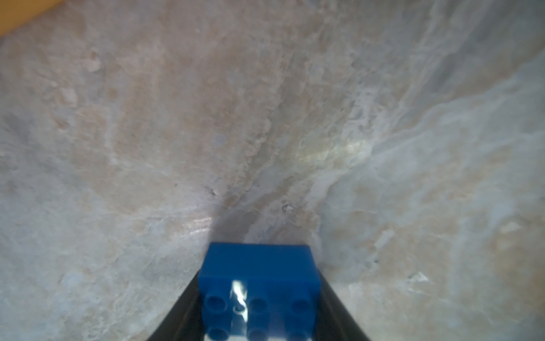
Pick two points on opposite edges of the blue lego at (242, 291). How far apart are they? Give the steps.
Actual size ≈ 4.7 cm
Opposite edges: (200, 291), (319, 291)
Size in pixels = 319 - 200 = 119 px
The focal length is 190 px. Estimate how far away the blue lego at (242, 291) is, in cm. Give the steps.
Distance from the camera = focal length · actual size / size in pixels = 190 · 4.7 / 119 = 7.5 cm
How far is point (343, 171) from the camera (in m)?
0.08
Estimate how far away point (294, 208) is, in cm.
8.5
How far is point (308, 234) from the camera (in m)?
0.09
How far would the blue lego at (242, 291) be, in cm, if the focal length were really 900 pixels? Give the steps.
Distance from the camera = focal length · actual size / size in pixels = 900 · 4.7 / 119 = 35.5 cm
